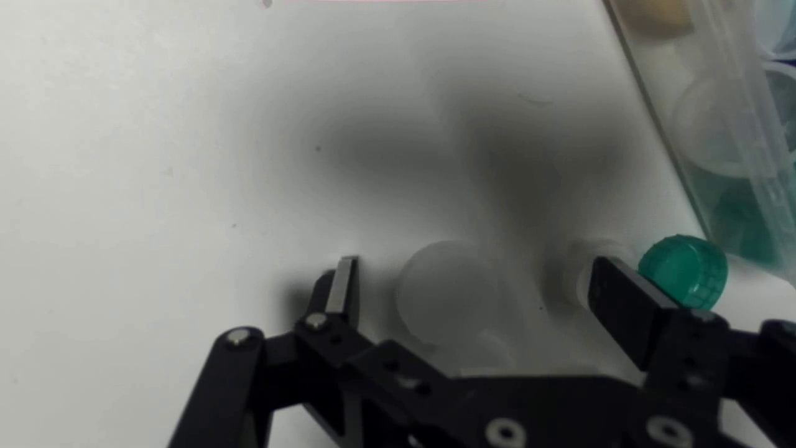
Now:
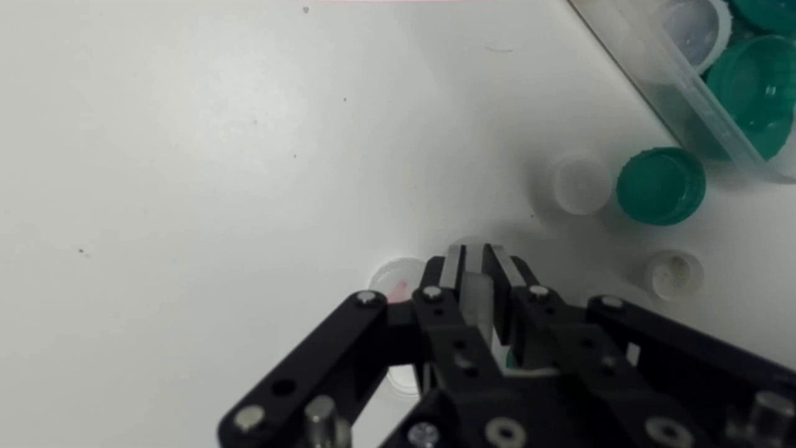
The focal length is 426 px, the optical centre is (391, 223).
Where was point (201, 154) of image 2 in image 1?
[73, 218]
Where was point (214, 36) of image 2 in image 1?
[100, 24]
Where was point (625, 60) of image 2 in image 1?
[673, 133]
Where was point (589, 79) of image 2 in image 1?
[627, 149]
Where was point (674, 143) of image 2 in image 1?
[698, 231]
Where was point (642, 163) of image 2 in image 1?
[664, 251]
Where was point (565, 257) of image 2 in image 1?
[569, 352]
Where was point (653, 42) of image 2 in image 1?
[753, 141]
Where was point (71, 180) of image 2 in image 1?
out of view
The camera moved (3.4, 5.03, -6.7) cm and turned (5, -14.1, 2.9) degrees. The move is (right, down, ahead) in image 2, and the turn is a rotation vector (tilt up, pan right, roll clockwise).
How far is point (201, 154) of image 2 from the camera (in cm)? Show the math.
Match in image 1: (73, 218)
Lens distortion: small
With the camera's turn undone = (73, 218) rotated by (-5, 14.1, -2.9) degrees = (213, 265)
Shift in y = 265 - 154 = 111 px
Pixels from centre = 265 - 223 = 42 px
Depth = (focal length * move down - pixels from centre * move ahead) / shift = (426 * 5.03 - 42 * (-6.7)) / 111 = (2142.78 - (-281.4)) / 111 = 2424.18 / 111 = 21.8 cm
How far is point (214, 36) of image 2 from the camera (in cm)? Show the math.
Match in image 1: (100, 24)
Lens distortion: small
With the camera's turn undone = (100, 24) rotated by (-5, 14.1, -2.9) degrees = (233, 98)
Shift in y = 98 - 36 = 62 px
Pixels from centre = 98 - 223 = -125 px
Depth = (focal length * move down - pixels from centre * move ahead) / shift = (426 * 5.03 - (-125) * (-6.7)) / 62 = (2142.78 - 837.5) / 62 = 1305.28 / 62 = 21.1 cm
